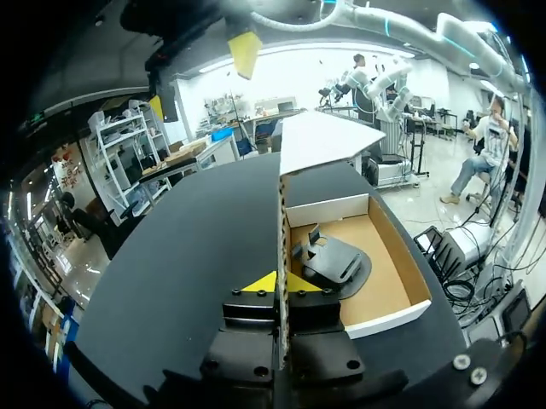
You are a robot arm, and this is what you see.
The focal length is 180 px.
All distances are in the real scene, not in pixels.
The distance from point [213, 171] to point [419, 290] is 77.4cm.
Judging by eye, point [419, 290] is 13.9cm from the camera.
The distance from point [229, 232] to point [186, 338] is 21.7cm.
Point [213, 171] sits 72.2cm from the camera.
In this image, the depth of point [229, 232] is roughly 34.3cm.
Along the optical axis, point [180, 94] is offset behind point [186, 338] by 306.9cm.
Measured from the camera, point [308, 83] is 358.4cm away.
